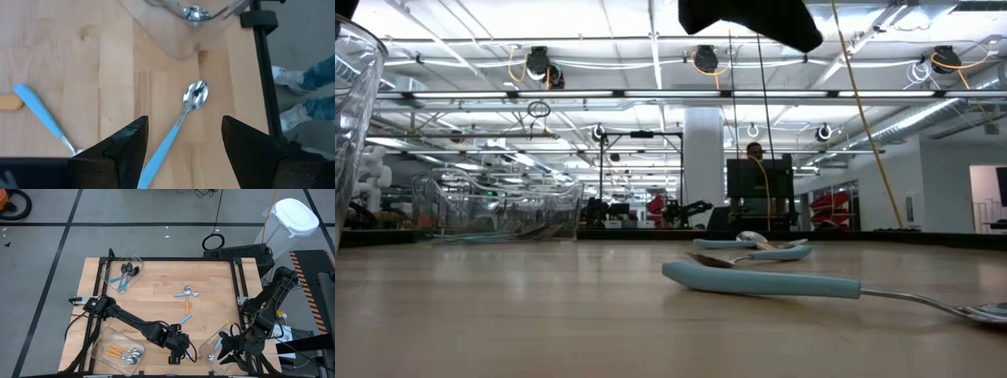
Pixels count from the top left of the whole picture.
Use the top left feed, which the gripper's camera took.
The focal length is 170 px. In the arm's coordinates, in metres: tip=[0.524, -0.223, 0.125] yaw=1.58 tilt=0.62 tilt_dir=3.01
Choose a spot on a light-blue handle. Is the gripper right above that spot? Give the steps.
Light-blue handle: at (164, 148)
Spot straight below the gripper: (168, 133)
Error right in the image ≈ -0.006 m
Error up in the image ≈ -0.018 m
Image right, in the arm's axes = (cos(yaw), sin(yaw)) = (cos(1.58), sin(1.58)) = (-0.009, 1.000)
Image up, in the arm's axes = (-sin(yaw), cos(yaw)) = (-1.000, -0.009)
Move = error right * image right + error up * image up = -0.006 * (-0.009, 1.000) + (-0.018) * (-1.000, -0.009) = (0.018, -0.006) m
Goal = tip + move = (0.524, -0.223) + (0.018, -0.006) = (0.542, -0.229) m
Distance to move = sqrt(0.018^2 + (-0.006)^2) = 0.019 m
Lined up (within 0.02 m)? 0.019 < 0.02, so yes
